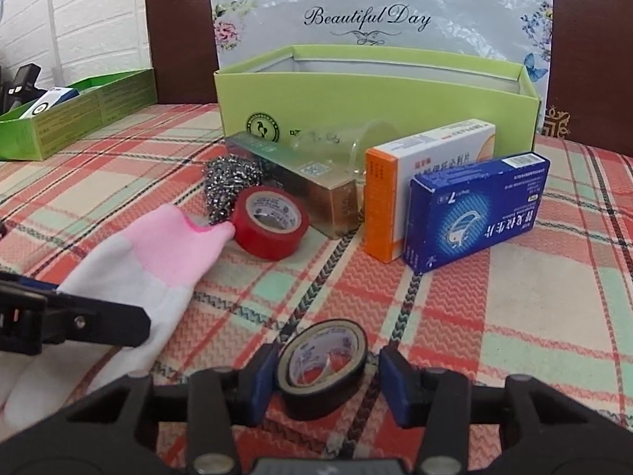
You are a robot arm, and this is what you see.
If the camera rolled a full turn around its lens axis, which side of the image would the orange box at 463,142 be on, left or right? Right
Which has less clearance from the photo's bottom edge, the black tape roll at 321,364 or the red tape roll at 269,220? The black tape roll
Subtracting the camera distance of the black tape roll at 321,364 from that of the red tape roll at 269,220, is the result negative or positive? Positive
